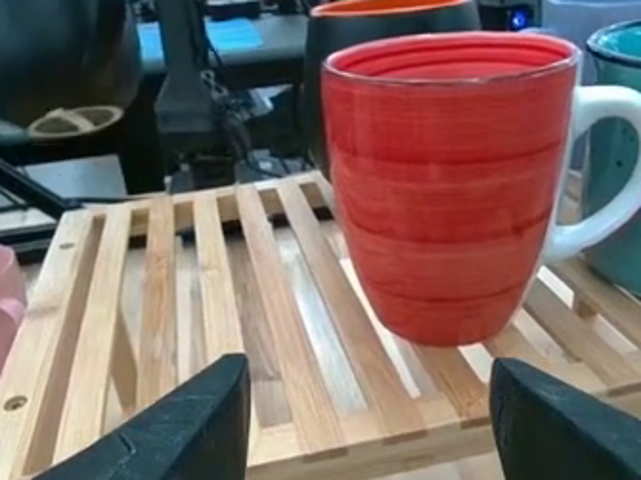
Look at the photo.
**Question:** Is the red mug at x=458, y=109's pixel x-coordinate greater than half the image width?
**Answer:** Yes.

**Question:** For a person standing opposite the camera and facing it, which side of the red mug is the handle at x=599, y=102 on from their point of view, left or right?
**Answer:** Left.

